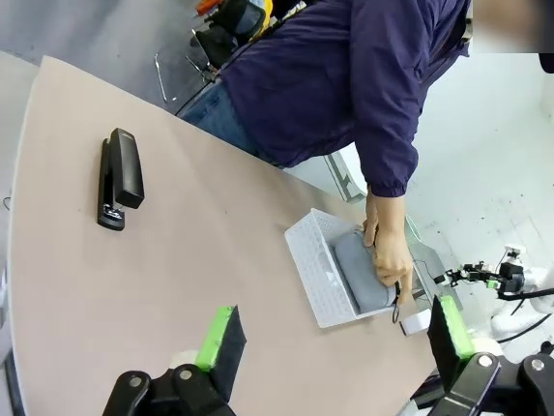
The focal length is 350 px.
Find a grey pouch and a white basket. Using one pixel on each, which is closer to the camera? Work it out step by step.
Grey pouch: at (372, 296), depth ≈ 74.1 cm
White basket: at (312, 236), depth ≈ 62.7 cm
Depths: 62.7 < 74.1
Answer: white basket
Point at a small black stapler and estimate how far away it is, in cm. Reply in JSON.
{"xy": [121, 185], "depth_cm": 31.2}
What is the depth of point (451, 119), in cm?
314.4
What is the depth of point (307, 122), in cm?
72.7
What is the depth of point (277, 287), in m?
0.547
